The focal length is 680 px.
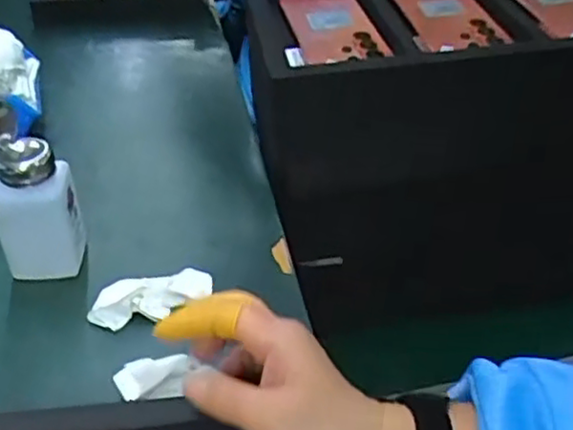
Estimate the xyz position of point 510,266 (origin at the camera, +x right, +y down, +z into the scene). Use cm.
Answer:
(24.3, 5.6, 74.0)

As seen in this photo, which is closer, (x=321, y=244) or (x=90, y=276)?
(x=90, y=276)

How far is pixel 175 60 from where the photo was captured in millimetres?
853

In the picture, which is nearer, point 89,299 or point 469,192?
point 89,299

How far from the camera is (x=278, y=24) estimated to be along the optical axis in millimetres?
638

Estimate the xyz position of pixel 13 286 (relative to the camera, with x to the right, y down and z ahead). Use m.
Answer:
(-0.207, 0.054, 0.511)

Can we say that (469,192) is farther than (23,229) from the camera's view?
Yes

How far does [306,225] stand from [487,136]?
0.619 feet

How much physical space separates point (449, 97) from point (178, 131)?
0.294m

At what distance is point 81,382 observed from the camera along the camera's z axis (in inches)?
18.11

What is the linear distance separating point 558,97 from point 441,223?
0.533 feet

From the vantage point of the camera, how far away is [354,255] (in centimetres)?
71.1

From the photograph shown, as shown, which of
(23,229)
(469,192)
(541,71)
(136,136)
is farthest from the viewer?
(136,136)

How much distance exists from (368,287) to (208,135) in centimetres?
24.2

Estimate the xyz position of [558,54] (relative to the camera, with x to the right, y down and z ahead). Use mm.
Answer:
(231, -136, 583)

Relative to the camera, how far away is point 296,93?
0.556 metres

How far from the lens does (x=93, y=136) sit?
2.230 ft

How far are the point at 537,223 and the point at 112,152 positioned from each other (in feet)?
1.412

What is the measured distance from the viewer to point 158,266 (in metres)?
0.543

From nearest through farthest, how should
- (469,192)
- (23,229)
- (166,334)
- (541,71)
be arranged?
(166,334) < (23,229) < (541,71) < (469,192)

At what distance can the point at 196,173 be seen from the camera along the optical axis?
654 millimetres

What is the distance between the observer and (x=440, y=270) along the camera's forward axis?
0.740 meters

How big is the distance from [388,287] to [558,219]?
19.0cm
